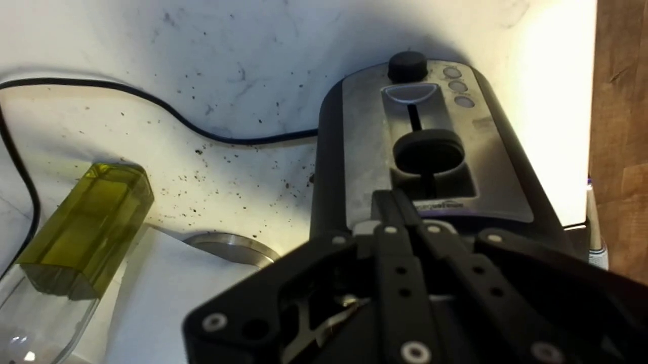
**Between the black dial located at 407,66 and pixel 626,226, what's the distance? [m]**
2.05 m

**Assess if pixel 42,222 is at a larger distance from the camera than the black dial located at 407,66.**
yes

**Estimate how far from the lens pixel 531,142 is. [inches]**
14 in

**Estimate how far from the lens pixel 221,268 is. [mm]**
475 mm

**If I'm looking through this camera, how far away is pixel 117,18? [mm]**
301 mm

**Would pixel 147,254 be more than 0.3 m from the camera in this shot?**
yes

